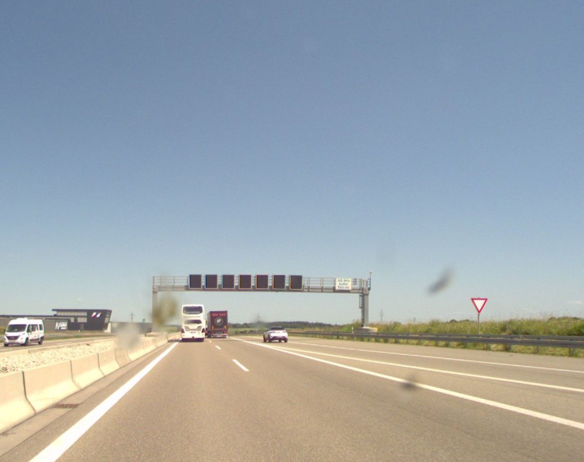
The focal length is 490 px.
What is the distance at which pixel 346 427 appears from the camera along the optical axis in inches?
282

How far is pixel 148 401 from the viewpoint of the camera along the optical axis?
929 cm

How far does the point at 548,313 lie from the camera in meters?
31.7

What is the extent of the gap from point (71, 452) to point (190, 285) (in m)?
48.5

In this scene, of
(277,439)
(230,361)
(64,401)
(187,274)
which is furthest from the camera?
(187,274)

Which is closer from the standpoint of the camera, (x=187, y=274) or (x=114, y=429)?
(x=114, y=429)

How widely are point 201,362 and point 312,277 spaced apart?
36.1 meters

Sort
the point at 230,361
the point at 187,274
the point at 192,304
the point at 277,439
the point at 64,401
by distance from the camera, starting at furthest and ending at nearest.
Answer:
1. the point at 187,274
2. the point at 192,304
3. the point at 230,361
4. the point at 64,401
5. the point at 277,439

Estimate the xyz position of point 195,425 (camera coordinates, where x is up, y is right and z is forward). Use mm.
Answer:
(-2871, -1437, 6926)

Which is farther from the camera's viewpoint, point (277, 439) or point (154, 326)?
point (154, 326)

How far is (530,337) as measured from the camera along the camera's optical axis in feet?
103

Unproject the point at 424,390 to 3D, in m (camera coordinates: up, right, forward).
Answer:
(-3.49, 2.83, 11.15)

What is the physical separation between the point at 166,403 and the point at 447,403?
17.5 feet

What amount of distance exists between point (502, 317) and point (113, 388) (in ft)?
108

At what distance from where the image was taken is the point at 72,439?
229 inches

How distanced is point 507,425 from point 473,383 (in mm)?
5429

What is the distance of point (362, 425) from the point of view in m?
7.35

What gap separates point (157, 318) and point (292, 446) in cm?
4877

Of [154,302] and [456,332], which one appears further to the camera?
[154,302]

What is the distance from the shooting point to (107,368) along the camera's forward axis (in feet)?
50.0

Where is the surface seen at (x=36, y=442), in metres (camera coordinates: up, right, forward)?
(-2.69, -3.34, 5.61)

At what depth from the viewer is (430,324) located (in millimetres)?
43657

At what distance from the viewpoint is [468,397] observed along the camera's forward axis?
10.3 metres
